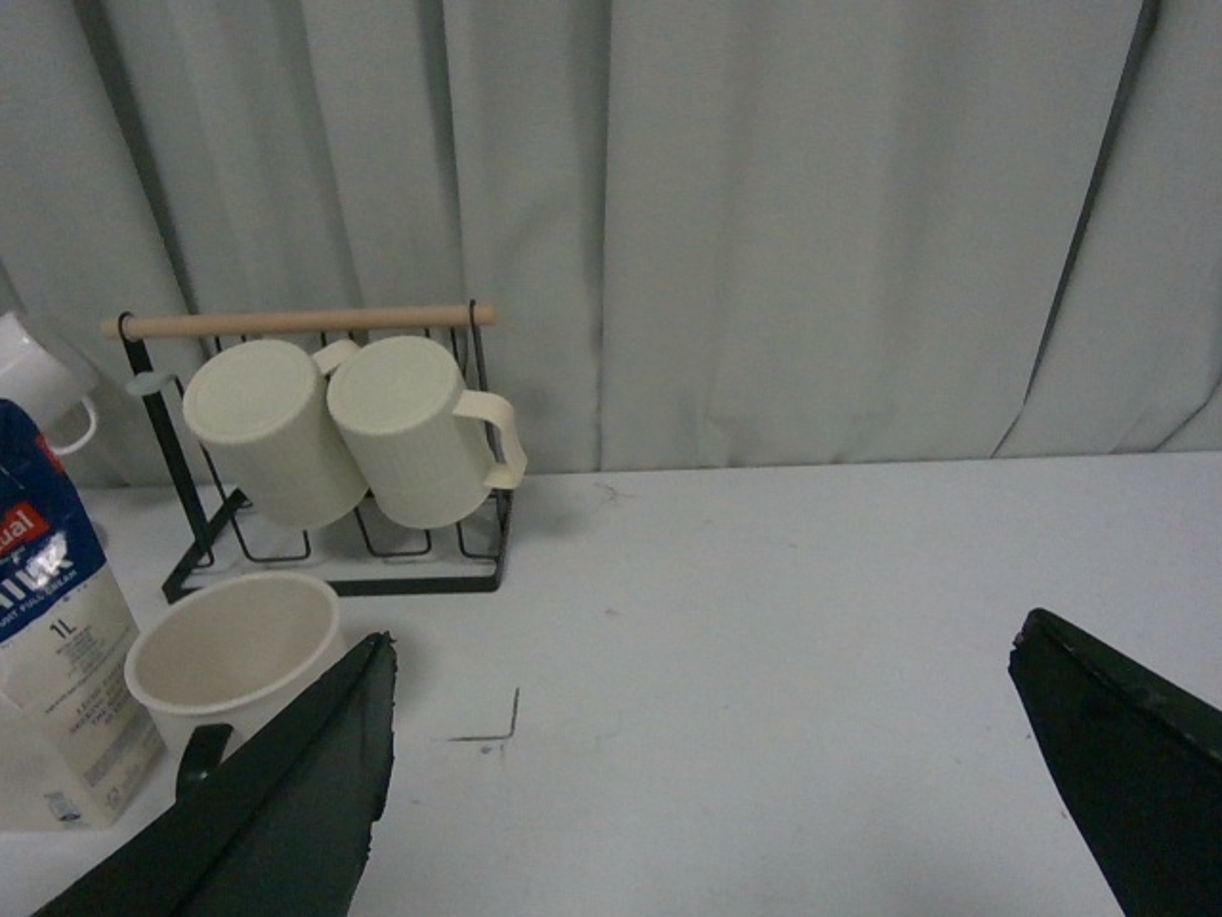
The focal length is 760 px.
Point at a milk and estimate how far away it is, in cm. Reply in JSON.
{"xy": [58, 640], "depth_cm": 32.4}
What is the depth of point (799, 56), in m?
0.434
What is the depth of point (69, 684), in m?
0.332
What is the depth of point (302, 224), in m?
0.484
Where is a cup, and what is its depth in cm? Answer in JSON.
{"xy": [235, 660], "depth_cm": 40.1}
